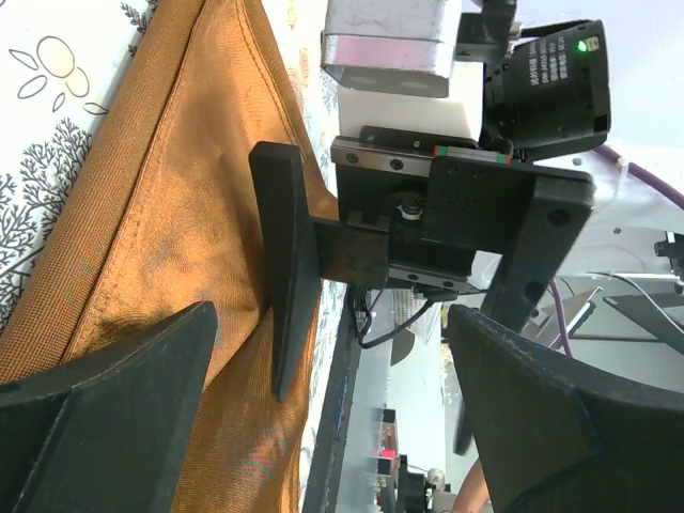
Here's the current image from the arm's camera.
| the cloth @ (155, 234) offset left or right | left: 6 centimeters |
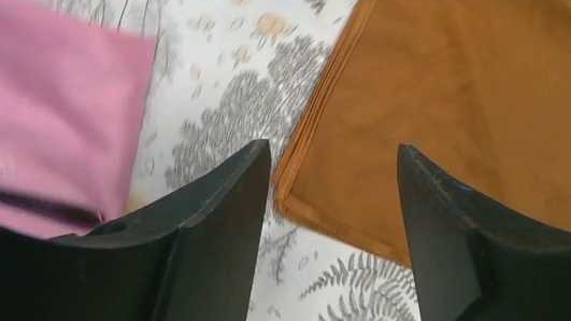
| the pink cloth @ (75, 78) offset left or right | left: 13 centimeters |
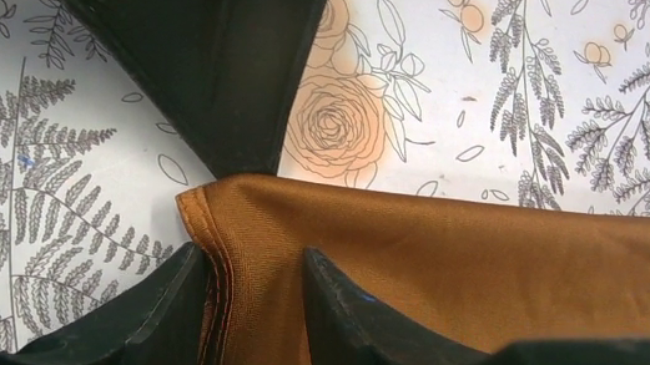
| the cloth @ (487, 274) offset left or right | right: 8 centimeters |
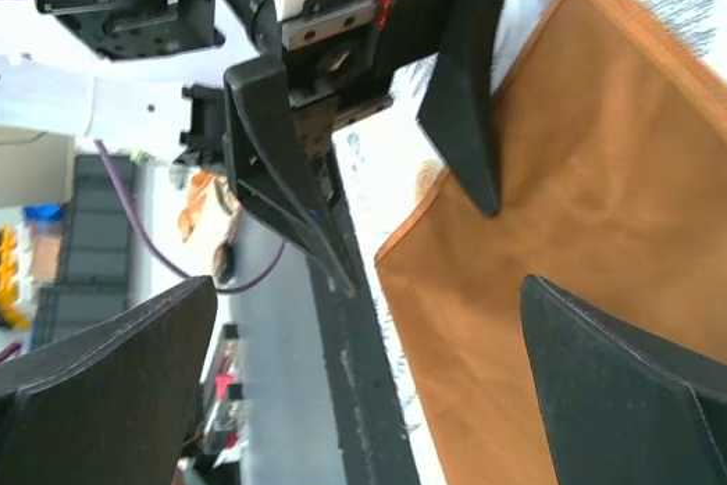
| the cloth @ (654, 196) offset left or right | right: 11 centimeters |
